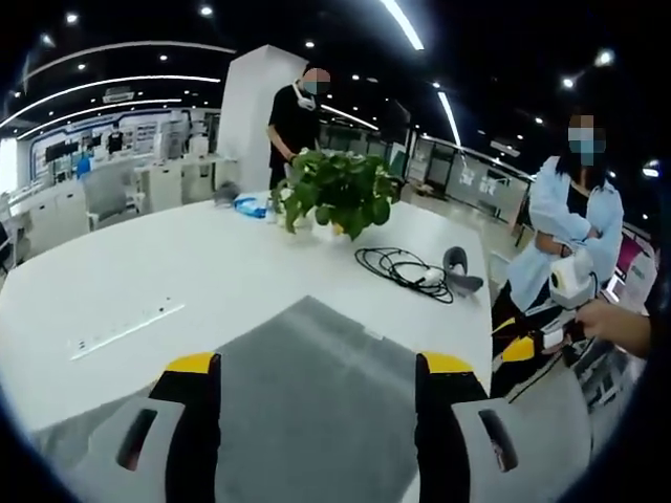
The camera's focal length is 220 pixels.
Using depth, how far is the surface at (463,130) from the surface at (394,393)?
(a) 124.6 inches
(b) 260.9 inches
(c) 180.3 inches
b
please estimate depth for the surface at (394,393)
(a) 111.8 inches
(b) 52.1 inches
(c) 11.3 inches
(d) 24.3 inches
c
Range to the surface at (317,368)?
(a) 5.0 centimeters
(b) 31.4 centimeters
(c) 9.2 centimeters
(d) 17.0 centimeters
b
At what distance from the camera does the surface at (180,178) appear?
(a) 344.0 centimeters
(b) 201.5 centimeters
b
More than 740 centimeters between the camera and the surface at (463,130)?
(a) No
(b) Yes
a
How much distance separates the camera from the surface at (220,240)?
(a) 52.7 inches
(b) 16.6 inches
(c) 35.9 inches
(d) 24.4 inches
d
